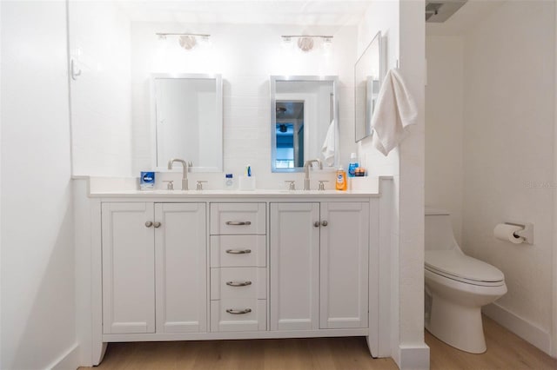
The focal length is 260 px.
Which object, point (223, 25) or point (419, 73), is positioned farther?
point (223, 25)

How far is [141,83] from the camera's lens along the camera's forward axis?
6.55ft

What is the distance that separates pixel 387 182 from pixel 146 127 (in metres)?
1.79

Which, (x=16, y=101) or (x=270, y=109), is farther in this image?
(x=270, y=109)

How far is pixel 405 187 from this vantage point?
140 centimetres

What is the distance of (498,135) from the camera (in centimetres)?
187

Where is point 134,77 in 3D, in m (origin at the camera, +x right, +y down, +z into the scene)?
(-1.11, -0.83, 1.99)

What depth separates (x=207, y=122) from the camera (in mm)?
1997

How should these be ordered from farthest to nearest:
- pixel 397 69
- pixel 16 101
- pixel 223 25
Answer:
pixel 223 25, pixel 397 69, pixel 16 101

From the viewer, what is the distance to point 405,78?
139cm

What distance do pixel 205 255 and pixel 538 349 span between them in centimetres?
204

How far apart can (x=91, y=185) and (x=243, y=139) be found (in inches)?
40.7

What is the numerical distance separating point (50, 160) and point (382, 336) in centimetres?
197

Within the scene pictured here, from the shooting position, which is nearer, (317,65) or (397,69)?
(397,69)

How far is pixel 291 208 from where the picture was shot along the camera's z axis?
1.46 m

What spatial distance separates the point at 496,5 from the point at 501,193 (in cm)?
134

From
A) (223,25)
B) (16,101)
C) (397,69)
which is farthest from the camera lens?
(223,25)

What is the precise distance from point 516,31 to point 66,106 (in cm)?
280

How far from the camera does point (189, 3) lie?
5.82 feet

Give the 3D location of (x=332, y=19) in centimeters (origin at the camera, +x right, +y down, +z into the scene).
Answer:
(41, -126, 196)

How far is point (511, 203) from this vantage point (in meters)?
1.77

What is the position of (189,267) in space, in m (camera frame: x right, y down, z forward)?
(-0.50, 0.46, 1.43)

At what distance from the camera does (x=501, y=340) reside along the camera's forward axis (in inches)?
64.3
